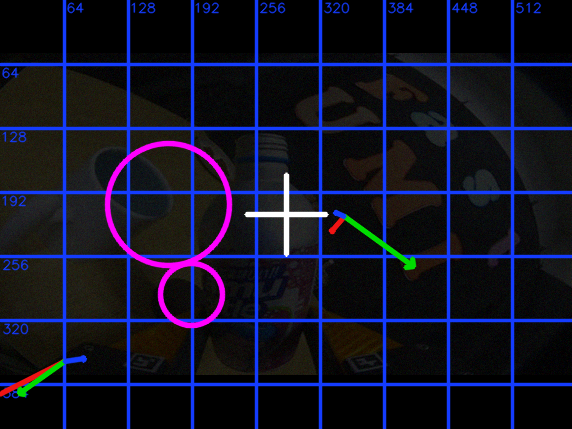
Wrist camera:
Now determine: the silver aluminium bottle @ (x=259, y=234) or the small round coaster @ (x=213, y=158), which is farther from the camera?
the small round coaster
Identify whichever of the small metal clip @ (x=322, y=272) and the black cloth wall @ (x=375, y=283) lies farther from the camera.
The black cloth wall, by depth.
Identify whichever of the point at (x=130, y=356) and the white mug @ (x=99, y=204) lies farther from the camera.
The white mug @ (x=99, y=204), I'd say.
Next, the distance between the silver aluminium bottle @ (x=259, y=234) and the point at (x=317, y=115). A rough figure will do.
It's about 0.92 m.
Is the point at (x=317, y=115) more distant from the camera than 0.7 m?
Yep
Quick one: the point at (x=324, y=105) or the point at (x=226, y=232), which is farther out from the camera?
The point at (x=324, y=105) lies farther out.
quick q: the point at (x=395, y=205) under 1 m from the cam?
Yep
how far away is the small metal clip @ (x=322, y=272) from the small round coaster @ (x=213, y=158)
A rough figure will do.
Roughly 0.49 m in a straight line.
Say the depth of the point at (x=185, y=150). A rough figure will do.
It's about 0.55 m away.
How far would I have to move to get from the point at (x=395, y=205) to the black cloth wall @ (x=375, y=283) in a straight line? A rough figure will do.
Looks like 0.35 m.
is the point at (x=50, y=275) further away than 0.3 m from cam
Nope
